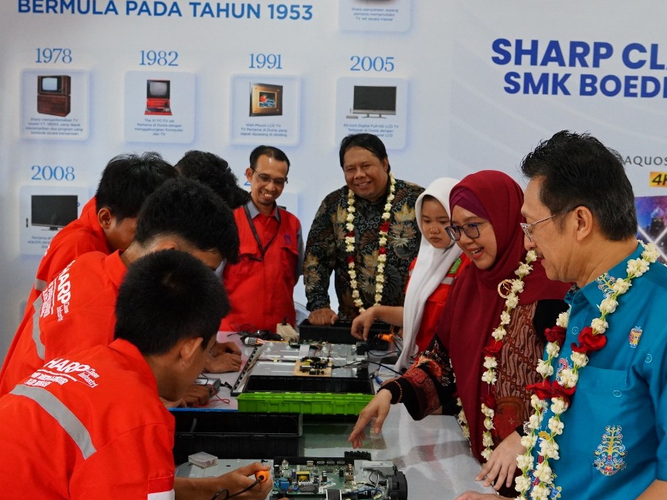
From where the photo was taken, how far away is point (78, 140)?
17.7 feet

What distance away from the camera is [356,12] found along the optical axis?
210 inches

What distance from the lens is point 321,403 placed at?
221 cm

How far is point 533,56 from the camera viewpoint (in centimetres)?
537

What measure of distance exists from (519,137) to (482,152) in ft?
0.84

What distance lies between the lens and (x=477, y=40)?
536 centimetres

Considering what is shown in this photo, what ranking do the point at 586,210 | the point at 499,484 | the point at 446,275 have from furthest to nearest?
the point at 446,275, the point at 499,484, the point at 586,210

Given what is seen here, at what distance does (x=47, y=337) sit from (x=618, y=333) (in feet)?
3.88

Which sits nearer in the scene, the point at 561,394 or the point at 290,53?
the point at 561,394

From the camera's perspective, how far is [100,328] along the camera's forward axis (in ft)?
6.03

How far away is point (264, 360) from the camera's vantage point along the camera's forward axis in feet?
8.80

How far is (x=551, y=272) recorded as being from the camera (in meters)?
1.54

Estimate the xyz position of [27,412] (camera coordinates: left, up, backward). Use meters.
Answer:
(0.48, -0.26, -1.32)

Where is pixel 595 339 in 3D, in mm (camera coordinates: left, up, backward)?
(-454, -155, -1465)

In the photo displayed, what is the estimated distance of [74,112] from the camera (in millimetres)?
5368

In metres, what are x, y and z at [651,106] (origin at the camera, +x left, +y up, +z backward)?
(-2.02, 0.91, -5.39)

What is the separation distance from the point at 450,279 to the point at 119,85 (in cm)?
319

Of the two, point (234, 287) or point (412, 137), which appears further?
point (412, 137)

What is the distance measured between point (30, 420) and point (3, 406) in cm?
8

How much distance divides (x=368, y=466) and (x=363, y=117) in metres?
3.74

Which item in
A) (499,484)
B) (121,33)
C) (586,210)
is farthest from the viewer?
(121,33)

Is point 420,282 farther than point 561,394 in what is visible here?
Yes

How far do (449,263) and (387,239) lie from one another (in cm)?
88
